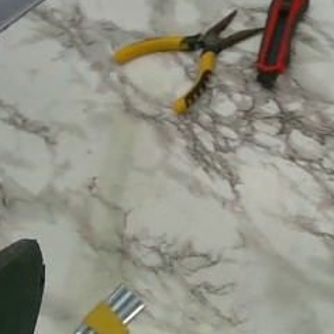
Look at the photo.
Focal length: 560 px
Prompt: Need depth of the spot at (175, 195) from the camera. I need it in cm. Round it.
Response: 50

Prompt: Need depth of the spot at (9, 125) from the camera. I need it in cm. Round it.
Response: 59

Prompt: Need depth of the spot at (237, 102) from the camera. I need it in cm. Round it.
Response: 55

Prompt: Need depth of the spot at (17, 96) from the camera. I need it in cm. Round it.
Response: 61

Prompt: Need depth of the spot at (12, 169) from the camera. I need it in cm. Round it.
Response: 55

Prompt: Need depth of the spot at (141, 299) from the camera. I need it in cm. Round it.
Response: 45

